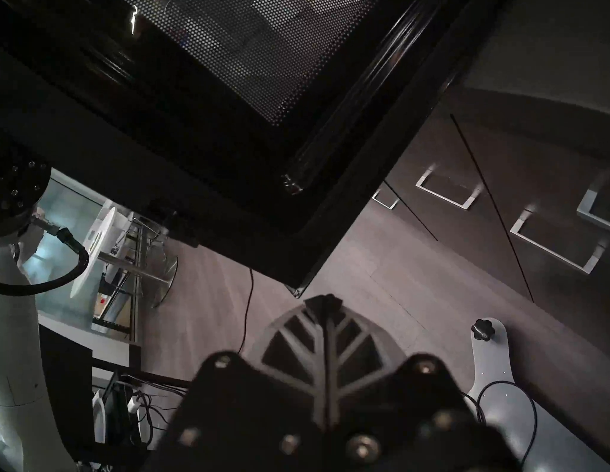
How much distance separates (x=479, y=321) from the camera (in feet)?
2.330

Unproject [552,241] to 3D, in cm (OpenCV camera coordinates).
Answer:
(29.5, 0.8, 30.1)

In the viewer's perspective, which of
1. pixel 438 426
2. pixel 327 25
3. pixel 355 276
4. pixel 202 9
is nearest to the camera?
pixel 438 426

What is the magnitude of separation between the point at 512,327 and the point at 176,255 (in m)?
3.029

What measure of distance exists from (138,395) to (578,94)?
1246 millimetres

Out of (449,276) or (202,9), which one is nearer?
(202,9)

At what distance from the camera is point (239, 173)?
0.508ft

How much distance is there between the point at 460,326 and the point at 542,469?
469 mm

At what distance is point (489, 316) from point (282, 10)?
3.226ft

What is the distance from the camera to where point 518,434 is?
1.949ft

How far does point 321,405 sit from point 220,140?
0.130 metres

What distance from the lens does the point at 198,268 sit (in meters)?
2.541

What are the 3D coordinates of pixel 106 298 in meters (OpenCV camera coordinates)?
(-2.246, 0.709, 3.117)

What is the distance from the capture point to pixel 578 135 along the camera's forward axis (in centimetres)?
14.5

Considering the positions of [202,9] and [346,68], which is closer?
[202,9]

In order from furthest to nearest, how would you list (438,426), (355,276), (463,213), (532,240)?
(355,276) > (463,213) > (532,240) > (438,426)

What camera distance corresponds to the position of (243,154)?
15.5cm

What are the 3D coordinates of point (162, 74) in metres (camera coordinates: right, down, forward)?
(-0.068, -0.076, 0.128)

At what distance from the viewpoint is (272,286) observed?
5.665ft

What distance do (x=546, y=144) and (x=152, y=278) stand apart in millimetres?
3119

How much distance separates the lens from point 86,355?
91.9 cm

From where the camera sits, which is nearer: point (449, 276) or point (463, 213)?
point (463, 213)

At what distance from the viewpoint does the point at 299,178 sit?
0.558ft
